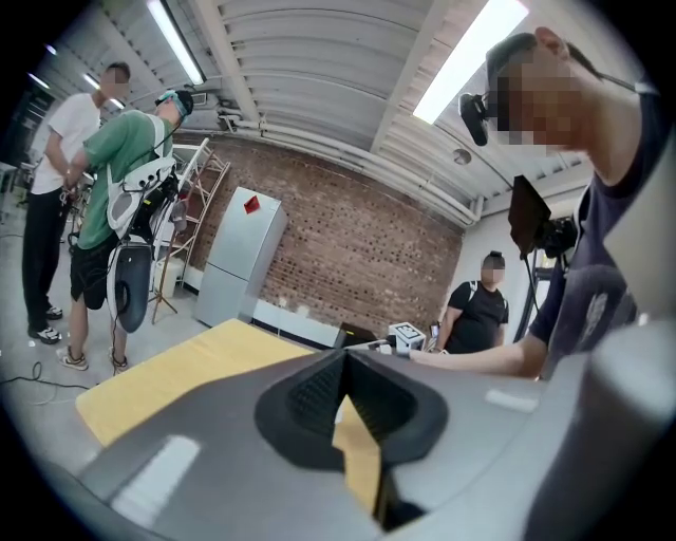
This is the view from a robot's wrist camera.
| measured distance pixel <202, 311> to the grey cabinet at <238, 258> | 0.72 meters |
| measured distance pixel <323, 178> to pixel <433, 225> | 1.76 meters |
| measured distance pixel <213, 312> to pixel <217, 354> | 1.40 meters |
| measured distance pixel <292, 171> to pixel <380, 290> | 2.06 meters |
